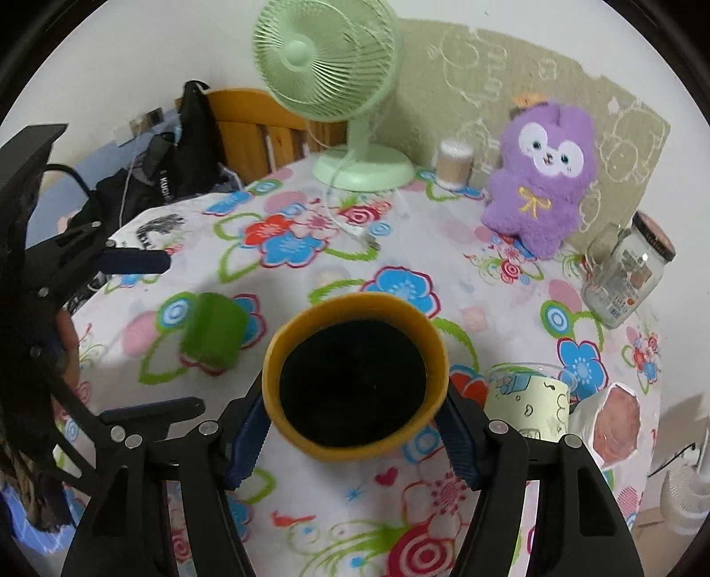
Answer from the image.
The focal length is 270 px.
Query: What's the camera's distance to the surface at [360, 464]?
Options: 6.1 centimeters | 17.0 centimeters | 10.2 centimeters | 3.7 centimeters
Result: 17.0 centimeters
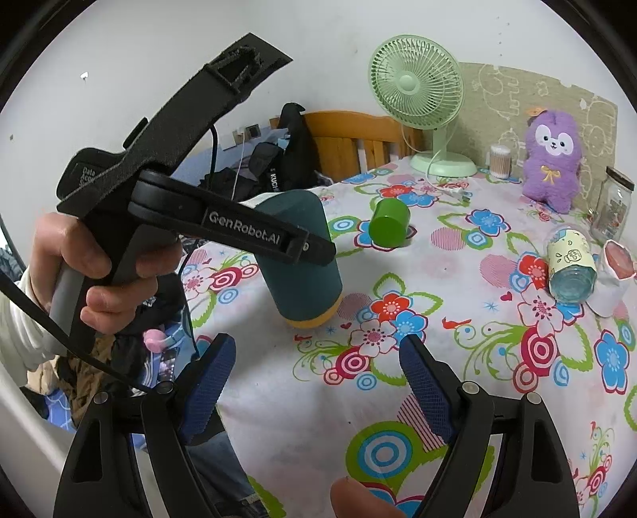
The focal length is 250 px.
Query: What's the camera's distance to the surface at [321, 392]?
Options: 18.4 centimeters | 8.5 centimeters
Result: 18.4 centimeters
